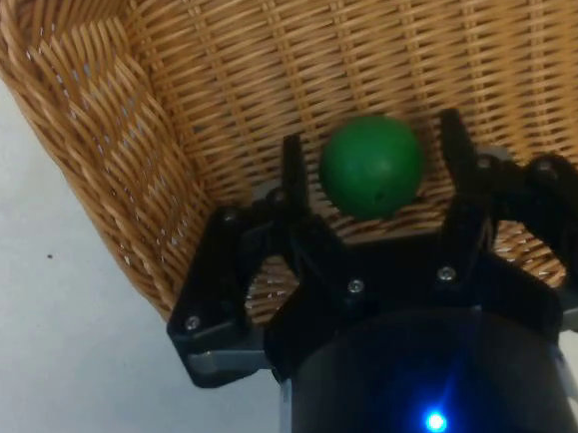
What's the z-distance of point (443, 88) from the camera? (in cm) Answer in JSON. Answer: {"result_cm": 26.7}
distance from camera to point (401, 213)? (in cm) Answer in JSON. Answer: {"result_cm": 29.2}
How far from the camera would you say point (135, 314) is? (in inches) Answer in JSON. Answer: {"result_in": 14.0}
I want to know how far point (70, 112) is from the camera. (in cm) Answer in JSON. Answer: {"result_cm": 23.2}
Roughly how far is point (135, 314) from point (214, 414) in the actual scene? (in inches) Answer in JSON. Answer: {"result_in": 3.7}
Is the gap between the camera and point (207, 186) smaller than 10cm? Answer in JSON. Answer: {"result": false}
